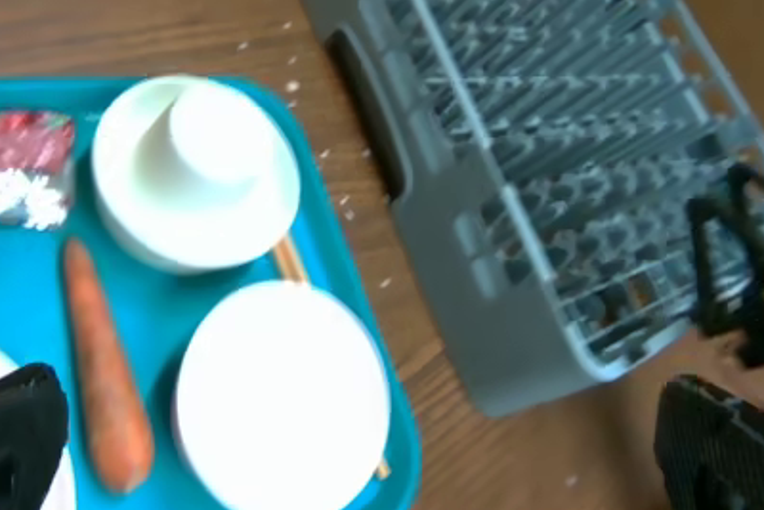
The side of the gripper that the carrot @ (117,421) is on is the left.
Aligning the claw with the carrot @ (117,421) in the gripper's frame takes 4.5 inches to the left and 6.2 inches down.
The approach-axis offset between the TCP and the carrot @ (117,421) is 5.4 inches.
